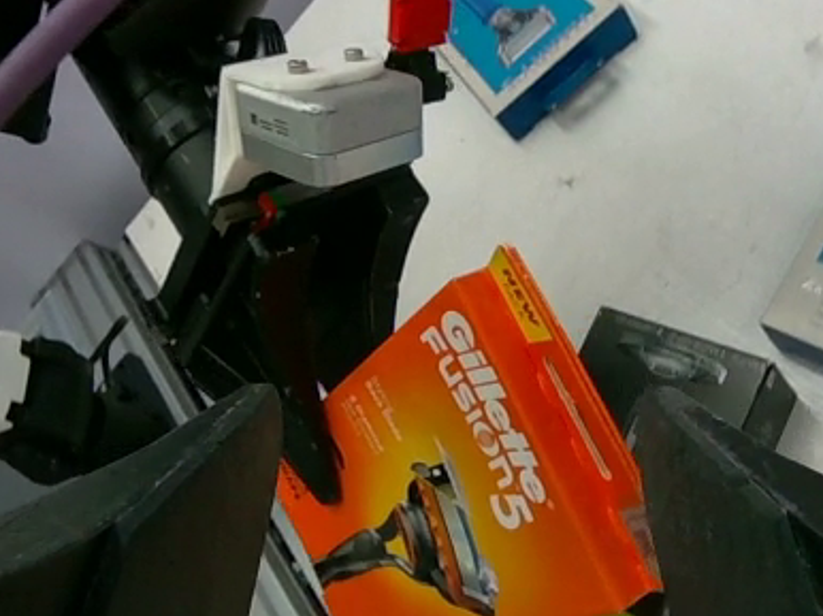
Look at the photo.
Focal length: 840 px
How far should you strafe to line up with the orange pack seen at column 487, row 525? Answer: right 1.1cm
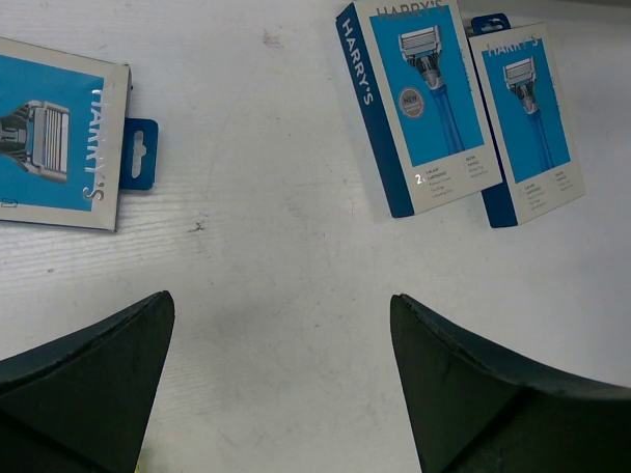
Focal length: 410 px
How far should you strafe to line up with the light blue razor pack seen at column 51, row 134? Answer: left 15.3cm
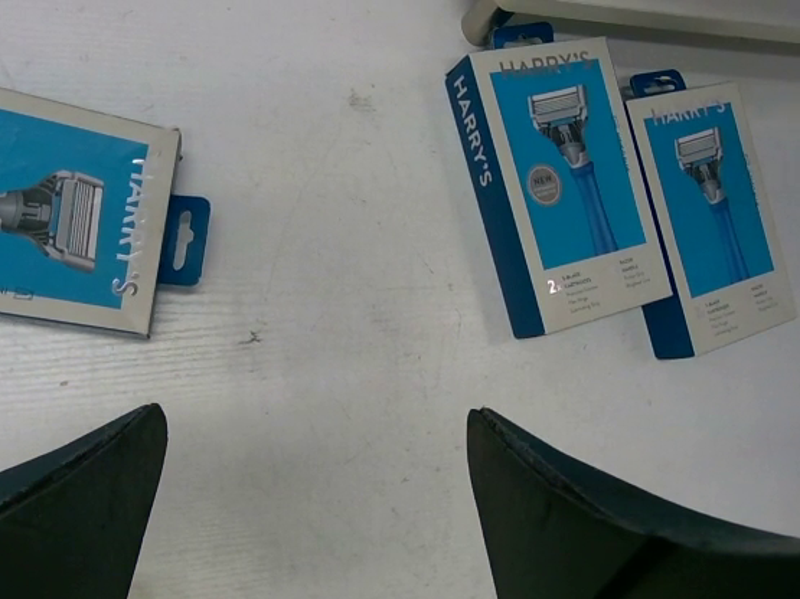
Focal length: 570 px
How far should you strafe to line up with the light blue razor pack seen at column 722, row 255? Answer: right 28.6cm
